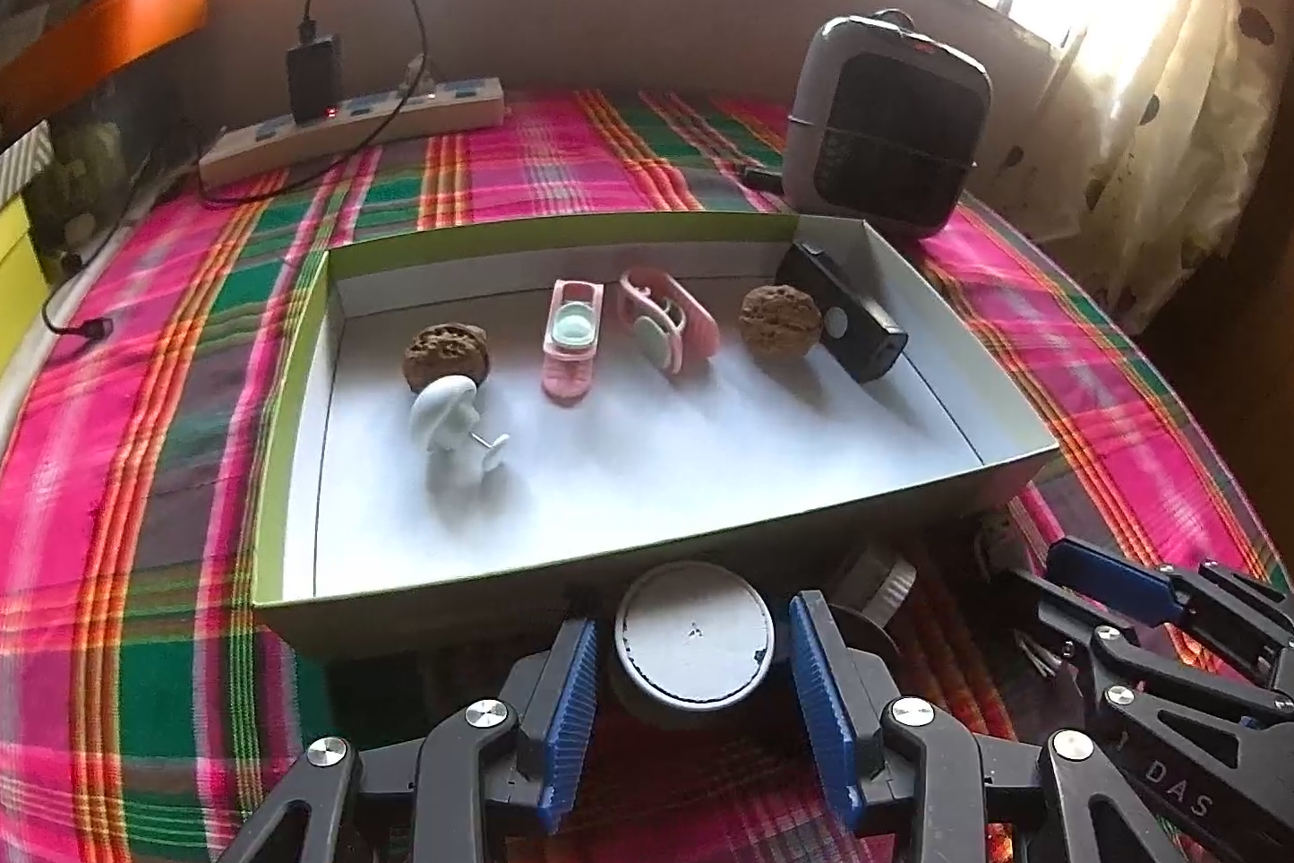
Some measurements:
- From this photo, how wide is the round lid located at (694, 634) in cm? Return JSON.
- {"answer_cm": 3.4}
